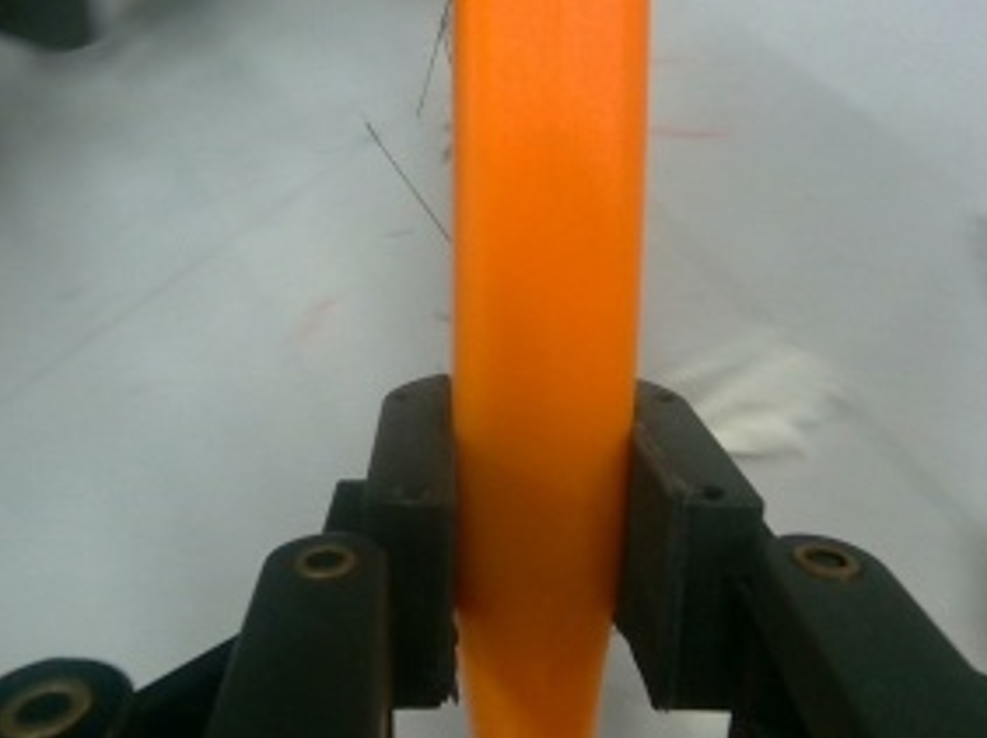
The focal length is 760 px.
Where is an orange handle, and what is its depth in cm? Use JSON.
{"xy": [551, 33], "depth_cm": 8.1}
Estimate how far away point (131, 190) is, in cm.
22.7
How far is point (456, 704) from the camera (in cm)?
14.6
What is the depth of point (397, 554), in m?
0.076
